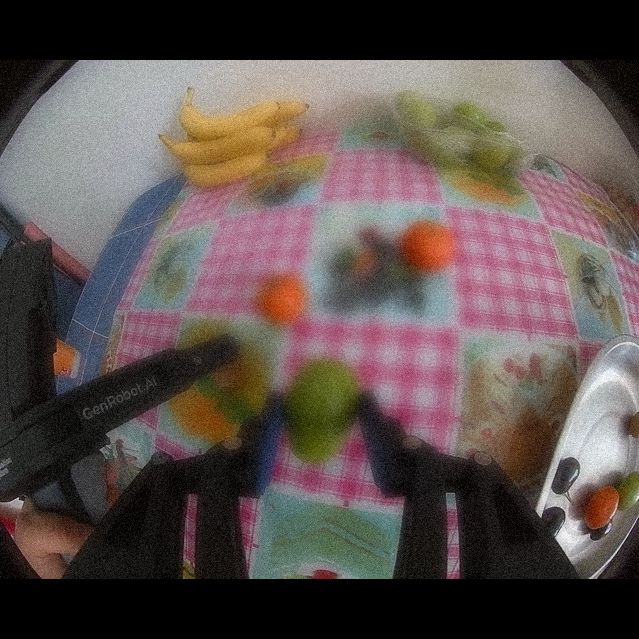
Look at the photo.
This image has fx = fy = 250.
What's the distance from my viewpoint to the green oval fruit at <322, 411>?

10.3cm

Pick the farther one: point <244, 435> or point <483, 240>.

point <483, 240>

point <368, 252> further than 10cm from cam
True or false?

true

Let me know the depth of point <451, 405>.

13.8cm

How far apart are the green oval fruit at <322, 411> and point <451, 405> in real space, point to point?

9.3cm

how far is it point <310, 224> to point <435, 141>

16.9cm

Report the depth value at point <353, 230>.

20.3cm

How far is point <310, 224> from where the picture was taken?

21.9cm

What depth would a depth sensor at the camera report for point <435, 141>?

17.5cm

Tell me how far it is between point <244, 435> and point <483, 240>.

22.5cm

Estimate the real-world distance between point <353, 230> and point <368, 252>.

2.9cm

